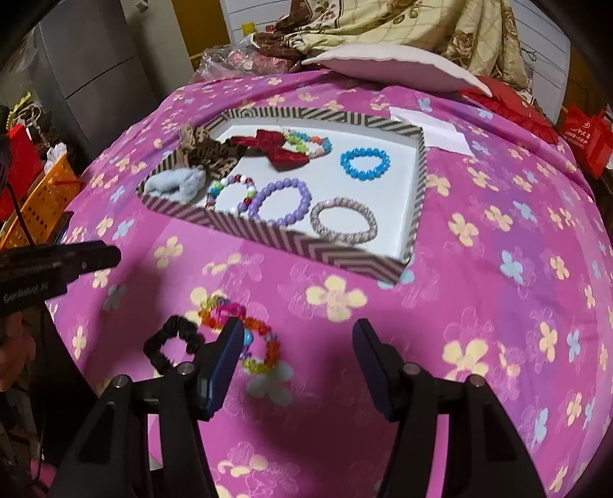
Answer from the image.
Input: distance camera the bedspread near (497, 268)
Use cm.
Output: 16.7 cm
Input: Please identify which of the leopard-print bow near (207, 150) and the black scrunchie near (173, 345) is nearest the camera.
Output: the black scrunchie
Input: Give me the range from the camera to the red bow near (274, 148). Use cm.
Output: 25.8 cm
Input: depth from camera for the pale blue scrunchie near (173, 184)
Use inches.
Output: 9.4 in
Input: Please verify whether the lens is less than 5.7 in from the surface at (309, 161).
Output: no
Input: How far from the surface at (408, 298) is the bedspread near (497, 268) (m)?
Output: 0.111 m
